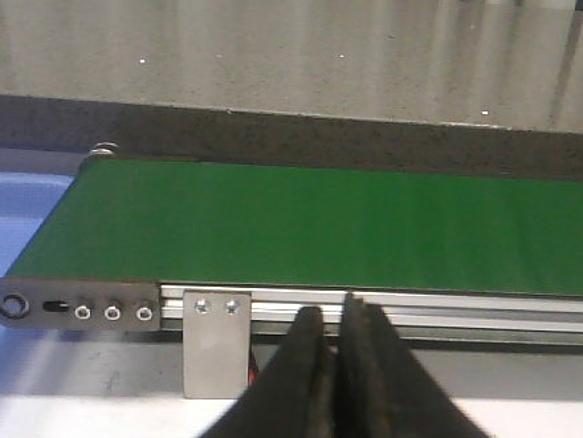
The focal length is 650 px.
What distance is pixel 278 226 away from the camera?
386 millimetres

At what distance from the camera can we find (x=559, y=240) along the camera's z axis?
38.5 centimetres

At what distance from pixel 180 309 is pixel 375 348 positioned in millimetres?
244

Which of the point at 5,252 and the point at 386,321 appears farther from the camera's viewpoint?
the point at 5,252

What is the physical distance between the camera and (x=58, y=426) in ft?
1.11

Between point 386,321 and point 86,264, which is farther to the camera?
point 86,264

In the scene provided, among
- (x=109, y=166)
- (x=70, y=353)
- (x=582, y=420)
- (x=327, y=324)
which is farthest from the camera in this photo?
(x=109, y=166)

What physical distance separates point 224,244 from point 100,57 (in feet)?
1.01

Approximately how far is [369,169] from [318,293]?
20.8 cm

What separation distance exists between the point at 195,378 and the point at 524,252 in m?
0.20

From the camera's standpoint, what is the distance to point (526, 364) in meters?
0.40

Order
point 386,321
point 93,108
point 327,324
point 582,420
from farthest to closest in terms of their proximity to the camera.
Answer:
point 93,108
point 582,420
point 327,324
point 386,321

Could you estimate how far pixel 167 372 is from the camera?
1.238 feet

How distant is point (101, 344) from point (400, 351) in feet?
1.07

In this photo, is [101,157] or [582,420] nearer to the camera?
[582,420]

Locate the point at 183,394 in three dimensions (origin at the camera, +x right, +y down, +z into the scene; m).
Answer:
(-0.058, 0.095, 0.363)

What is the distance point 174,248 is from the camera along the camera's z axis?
359 millimetres

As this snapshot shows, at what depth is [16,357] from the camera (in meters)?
0.38

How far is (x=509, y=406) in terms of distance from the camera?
36.5 centimetres

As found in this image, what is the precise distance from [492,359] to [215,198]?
0.20 m

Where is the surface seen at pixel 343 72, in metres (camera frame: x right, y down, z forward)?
(0.050, -0.139, 0.613)

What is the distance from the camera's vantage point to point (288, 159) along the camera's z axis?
0.52m

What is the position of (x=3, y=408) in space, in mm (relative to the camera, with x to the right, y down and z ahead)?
(-145, 96, 348)
